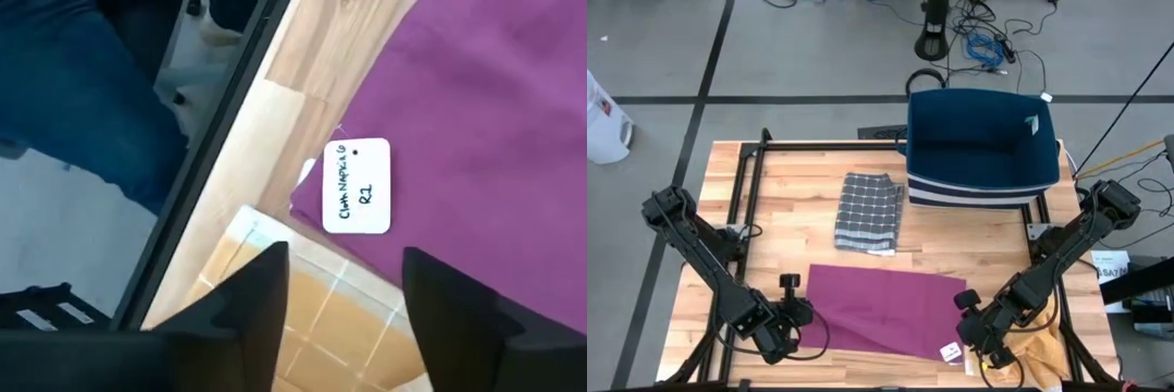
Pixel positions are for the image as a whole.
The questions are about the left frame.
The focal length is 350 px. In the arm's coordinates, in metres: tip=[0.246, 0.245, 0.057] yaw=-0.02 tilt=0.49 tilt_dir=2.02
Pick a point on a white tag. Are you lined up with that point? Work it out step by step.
White tag: at (356, 185)
Spot straight below the gripper: (369, 243)
Offset right in the picture ≈ -0.007 m
Offset up in the picture ≈ 0.030 m
Picture right, in the arm's axes = (cos(yaw), sin(yaw)) = (cos(-0.02), sin(-0.02)) = (1.000, -0.020)
Picture up, in the arm's axes = (-sin(yaw), cos(yaw)) = (0.020, 1.000)
Move = offset right × picture right + offset up × picture up = -0.007 × (1.000, -0.020) + 0.030 × (0.020, 1.000) = (-0.006, 0.030) m
Goal = tip + move = (0.246, 0.245) + (-0.006, 0.030) = (0.240, 0.275) m
Length of the move = √((-0.006)² + 0.030²) = 0.031 m
Lined up (within 0.02 m)? 0.031 ≥ 0.02, so no
